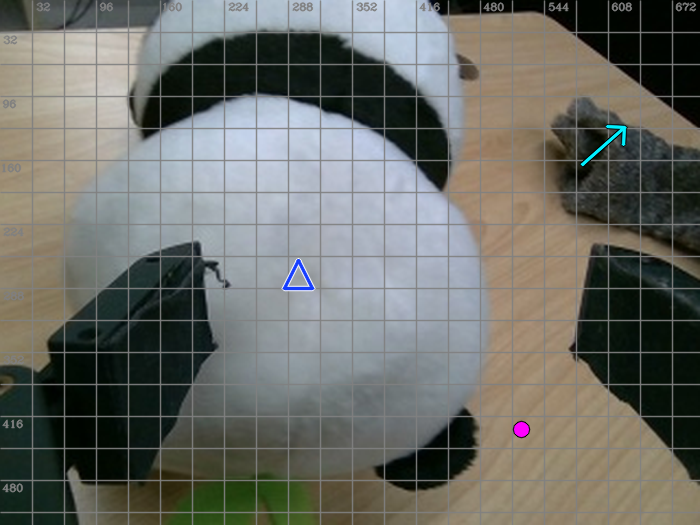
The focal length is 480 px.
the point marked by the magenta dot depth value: 0.228m.
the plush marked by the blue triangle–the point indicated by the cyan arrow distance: 0.296m.
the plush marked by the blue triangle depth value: 0.115m.
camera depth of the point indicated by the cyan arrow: 0.317m.
